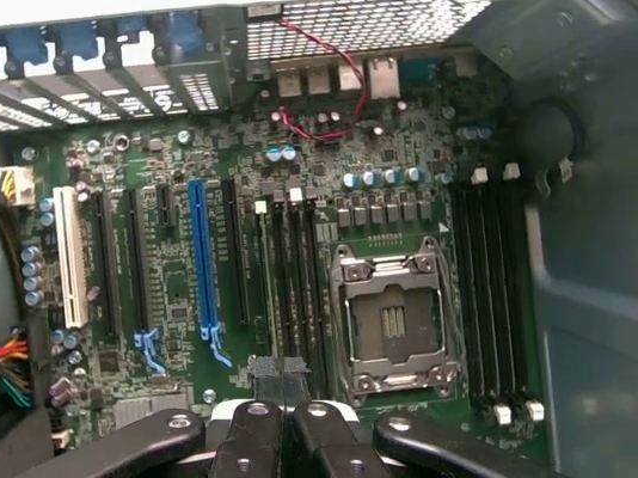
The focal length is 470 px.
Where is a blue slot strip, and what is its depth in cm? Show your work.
Location: (196, 190)
Edges: (190, 180), (217, 360)
Span in the image = √((217 - 190)² + (360 - 180)²) = 182 px
Actual span ≈ 11.1 cm
Distance = focal length · actual span / span in the image = 470 · 11.1 / 182 = 28.7 cm
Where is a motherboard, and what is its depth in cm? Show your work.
Location: (201, 245)
Edges: (32, 311), (523, 255)
Span in the image = √((523 - 32)² + (311 - 255)²) = 494 px
Actual span ≈ 31.9 cm
Distance = focal length · actual span / span in the image = 470 · 31.9 / 494 = 30.4 cm
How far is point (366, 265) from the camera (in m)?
0.30
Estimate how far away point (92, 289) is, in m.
0.30
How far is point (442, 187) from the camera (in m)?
0.30
